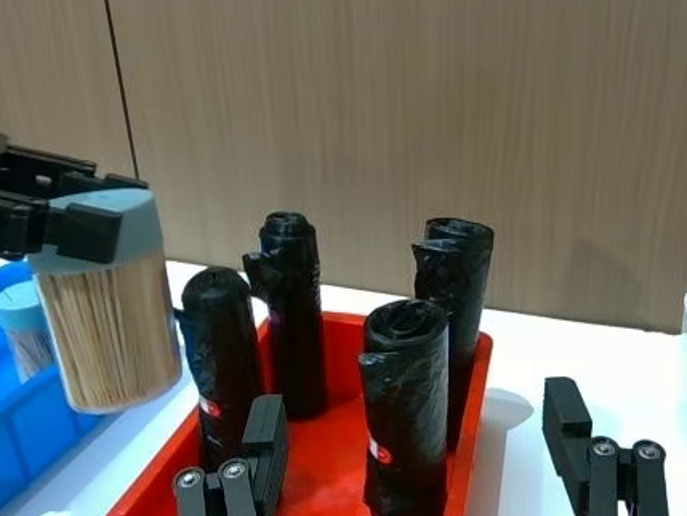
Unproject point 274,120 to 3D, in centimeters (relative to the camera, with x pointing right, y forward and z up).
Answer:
(-6.9, 64.1, 14.0)

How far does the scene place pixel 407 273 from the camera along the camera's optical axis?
26.07 inches

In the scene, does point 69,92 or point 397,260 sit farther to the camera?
point 69,92

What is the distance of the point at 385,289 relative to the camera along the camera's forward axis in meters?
0.681

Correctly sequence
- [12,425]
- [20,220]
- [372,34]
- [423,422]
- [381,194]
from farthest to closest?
[381,194] → [372,34] → [12,425] → [423,422] → [20,220]

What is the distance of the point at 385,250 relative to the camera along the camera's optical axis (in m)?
0.660

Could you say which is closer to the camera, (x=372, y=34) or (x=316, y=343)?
(x=316, y=343)

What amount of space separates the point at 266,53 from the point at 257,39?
0.054ft

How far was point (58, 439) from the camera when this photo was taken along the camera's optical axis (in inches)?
18.86

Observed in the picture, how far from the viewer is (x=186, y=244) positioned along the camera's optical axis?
755mm

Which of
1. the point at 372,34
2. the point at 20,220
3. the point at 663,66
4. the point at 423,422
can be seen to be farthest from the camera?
the point at 372,34

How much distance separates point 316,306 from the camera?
1.526ft

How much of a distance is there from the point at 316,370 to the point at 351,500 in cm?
9.8

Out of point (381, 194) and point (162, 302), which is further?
point (381, 194)

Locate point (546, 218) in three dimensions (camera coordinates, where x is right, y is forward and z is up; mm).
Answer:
(191, 579, 37)

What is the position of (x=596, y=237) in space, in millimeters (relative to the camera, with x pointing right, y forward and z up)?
(235, 568, 18)

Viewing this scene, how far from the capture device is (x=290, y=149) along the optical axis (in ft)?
2.129

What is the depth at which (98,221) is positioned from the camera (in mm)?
226

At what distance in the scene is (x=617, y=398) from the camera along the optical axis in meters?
0.505

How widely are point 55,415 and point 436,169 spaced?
0.373m

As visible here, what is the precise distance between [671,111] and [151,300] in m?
0.444

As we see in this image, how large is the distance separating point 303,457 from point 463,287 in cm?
17.0

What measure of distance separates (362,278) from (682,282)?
31.8cm
